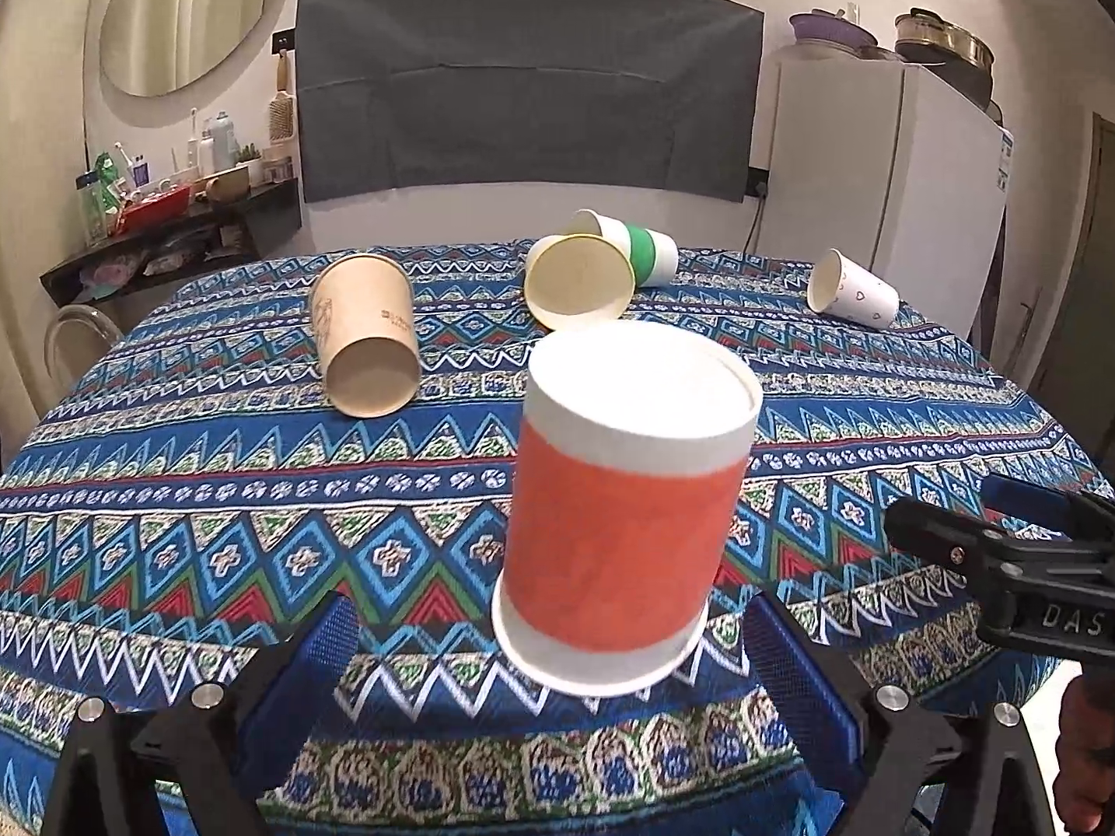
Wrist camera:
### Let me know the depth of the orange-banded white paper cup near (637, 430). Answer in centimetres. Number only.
8.5

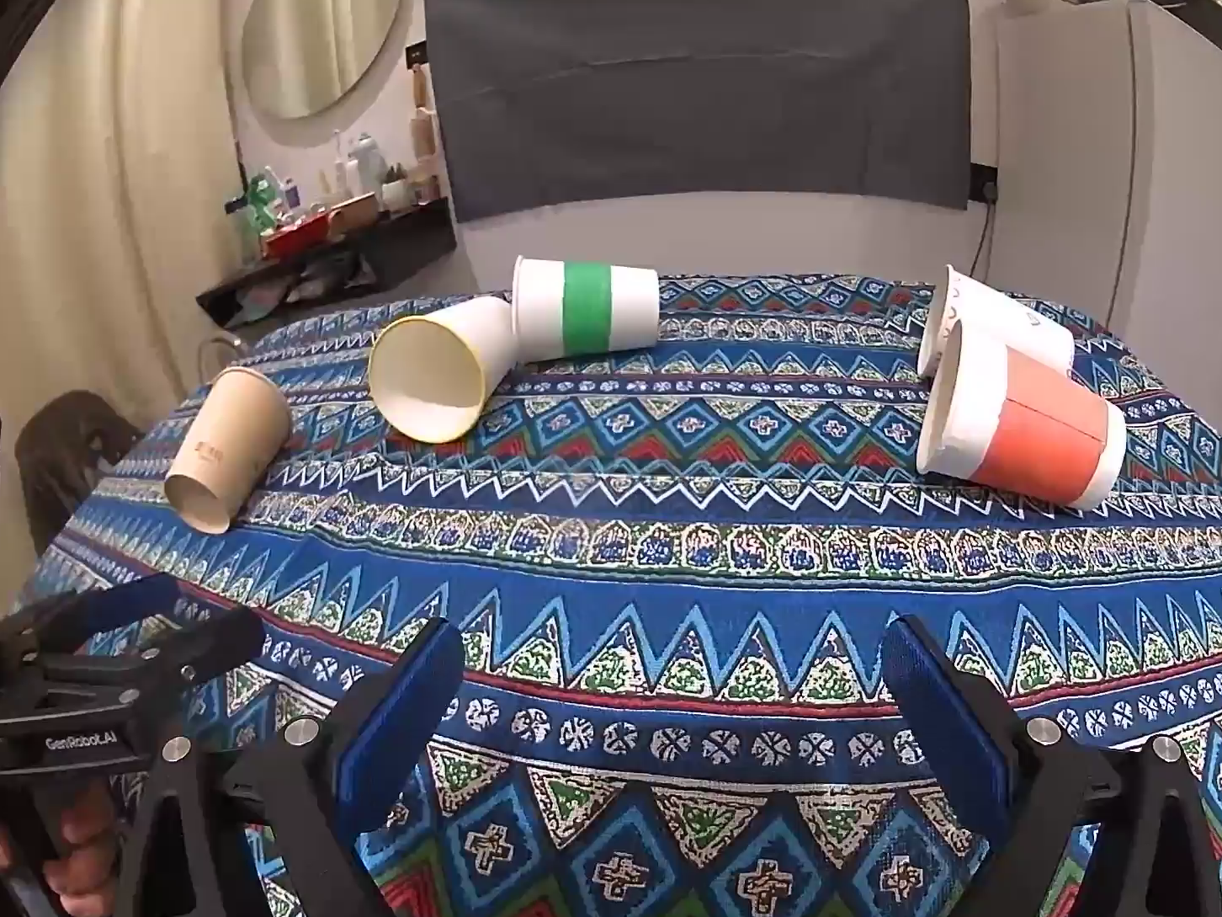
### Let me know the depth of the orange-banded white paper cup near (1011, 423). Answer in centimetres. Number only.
17.2

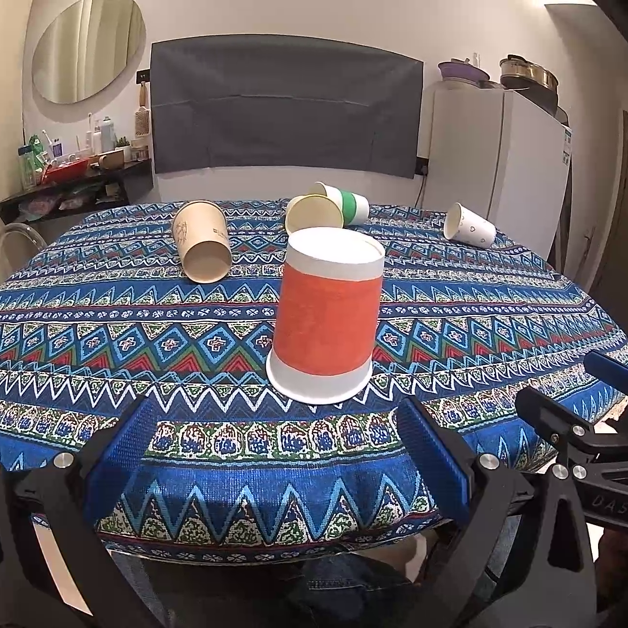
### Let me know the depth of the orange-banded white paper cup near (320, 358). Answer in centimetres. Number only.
16.3

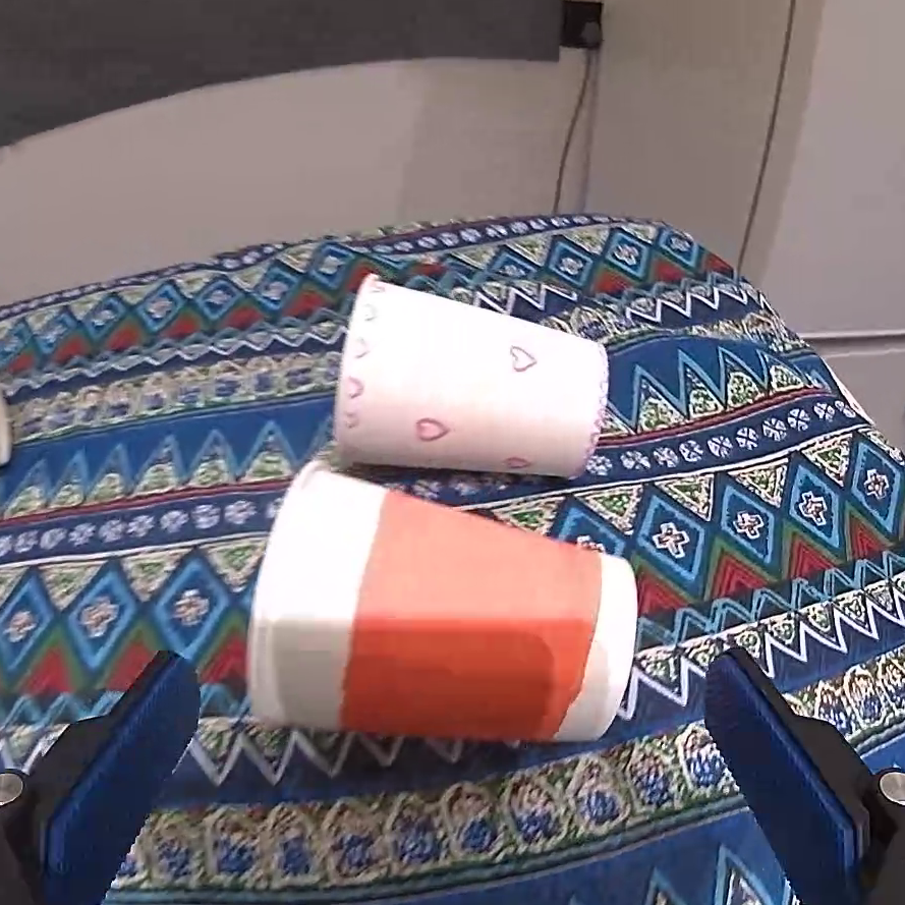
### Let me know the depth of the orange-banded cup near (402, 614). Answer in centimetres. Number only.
14.1

